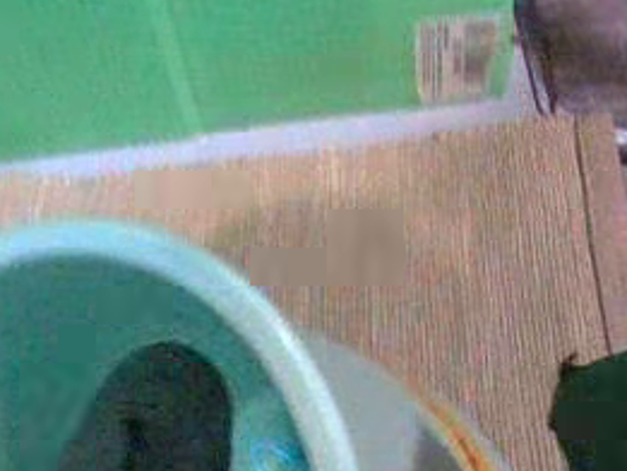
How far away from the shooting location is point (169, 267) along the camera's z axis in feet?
0.349

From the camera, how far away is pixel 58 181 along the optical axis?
0.284 metres

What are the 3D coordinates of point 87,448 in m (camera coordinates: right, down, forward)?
(-0.018, 0.017, 0.078)

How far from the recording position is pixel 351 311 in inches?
9.46

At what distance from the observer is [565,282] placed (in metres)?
0.239

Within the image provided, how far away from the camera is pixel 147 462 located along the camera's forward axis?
7.9 centimetres

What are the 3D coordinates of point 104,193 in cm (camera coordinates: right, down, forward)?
(-5.9, -1.1, 27.7)

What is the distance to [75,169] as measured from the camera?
0.290m

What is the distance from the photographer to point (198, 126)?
29.1 cm

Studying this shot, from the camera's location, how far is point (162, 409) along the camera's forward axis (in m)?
0.087

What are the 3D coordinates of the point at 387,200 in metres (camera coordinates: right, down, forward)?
(0.020, -0.009, 0.262)

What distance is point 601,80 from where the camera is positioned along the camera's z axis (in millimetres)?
614
